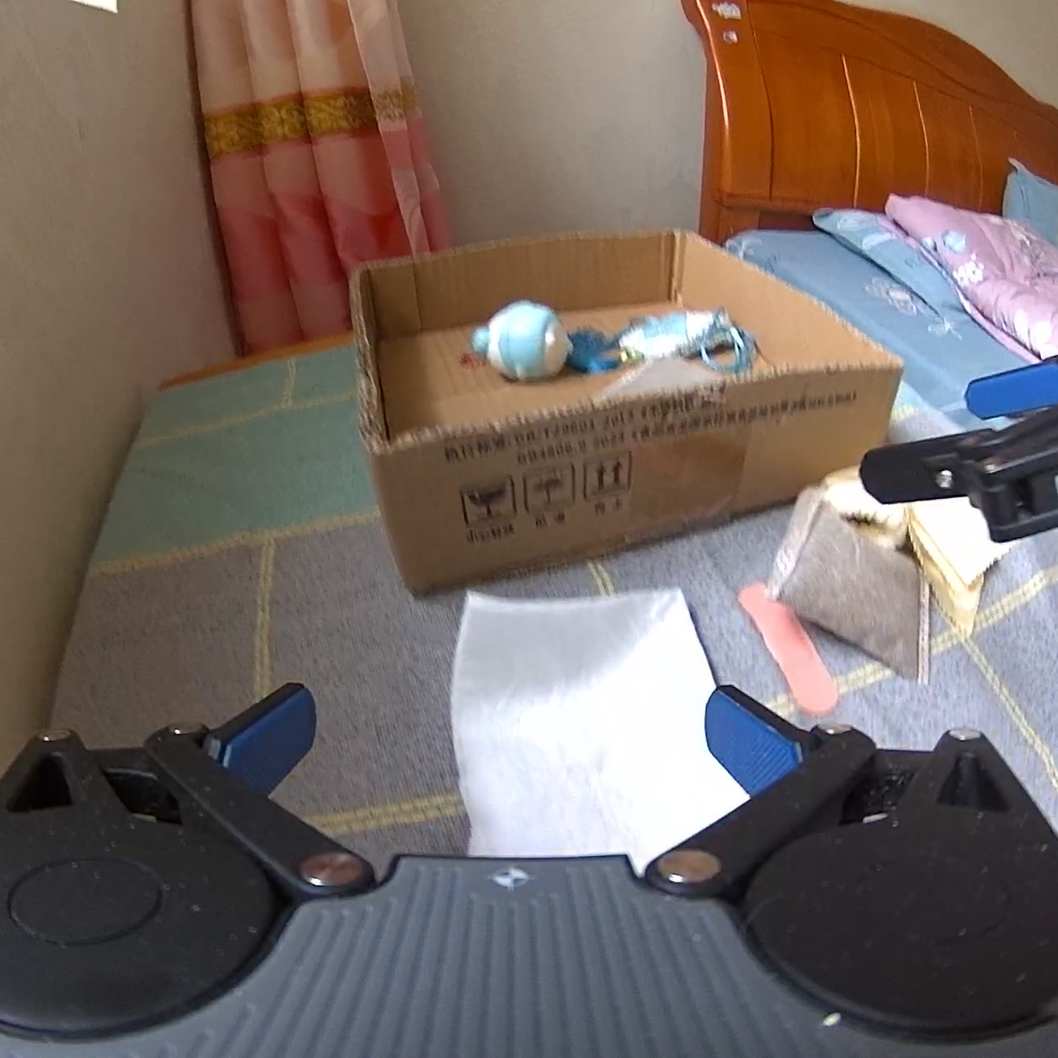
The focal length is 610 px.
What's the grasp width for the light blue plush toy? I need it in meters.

About 0.046 m.

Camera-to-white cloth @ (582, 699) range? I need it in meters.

About 0.211 m.

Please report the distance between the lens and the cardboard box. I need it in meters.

About 0.223 m.

